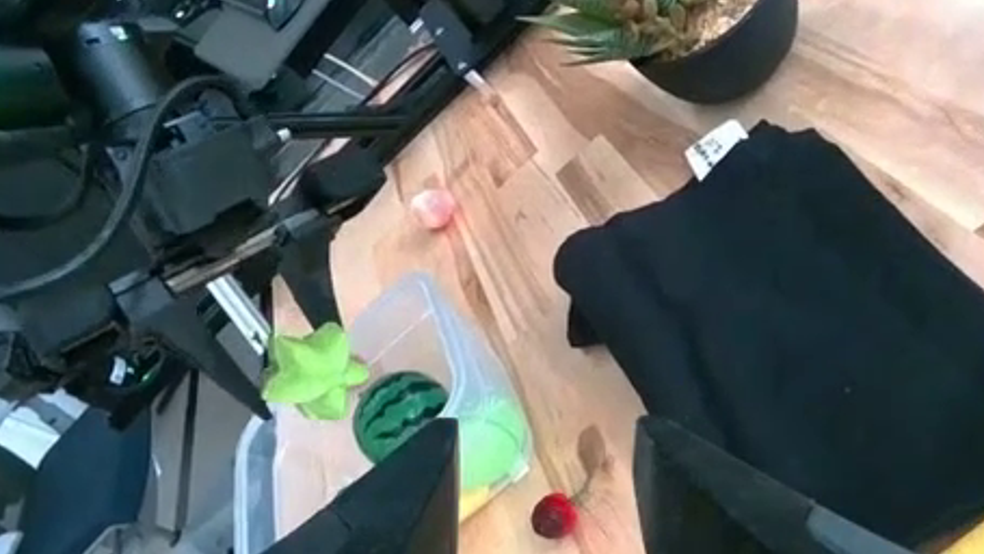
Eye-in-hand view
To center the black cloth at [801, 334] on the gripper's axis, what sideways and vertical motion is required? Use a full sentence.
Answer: To center the black cloth at [801, 334] on the tool axis, the gripper moves 12.6 cm to the right and 5.6 cm down.
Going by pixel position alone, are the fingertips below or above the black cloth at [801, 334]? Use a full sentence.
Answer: The fingertips appear below the black cloth at [801, 334] in the picture.
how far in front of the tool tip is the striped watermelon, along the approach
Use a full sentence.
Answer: The approach depth from the fingertips to the striped watermelon is about 26.6 cm.
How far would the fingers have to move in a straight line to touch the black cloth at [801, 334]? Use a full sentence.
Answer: Measured at the fingertips, my distance to the black cloth is 23.7 cm.
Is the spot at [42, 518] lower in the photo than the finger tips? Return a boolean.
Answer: True.
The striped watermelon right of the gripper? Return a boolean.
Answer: False
